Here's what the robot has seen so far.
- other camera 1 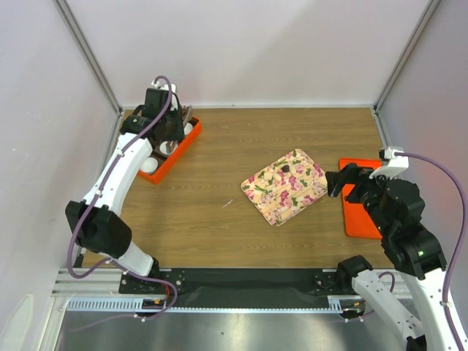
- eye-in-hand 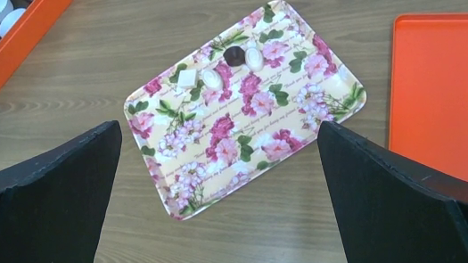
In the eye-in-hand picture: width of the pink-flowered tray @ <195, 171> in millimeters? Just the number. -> 298
